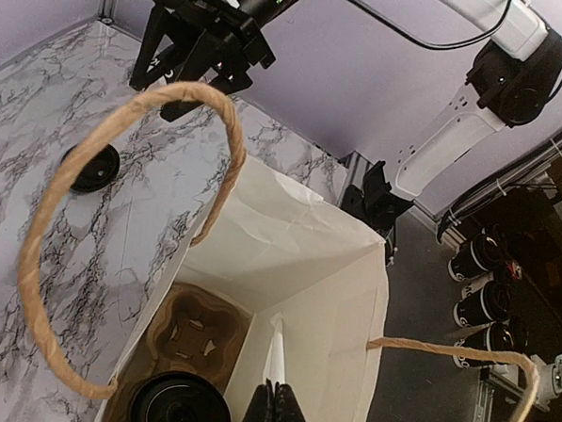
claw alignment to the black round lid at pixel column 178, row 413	left by 7.5 cm, down by 13.5 cm
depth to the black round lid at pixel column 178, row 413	21.8 cm
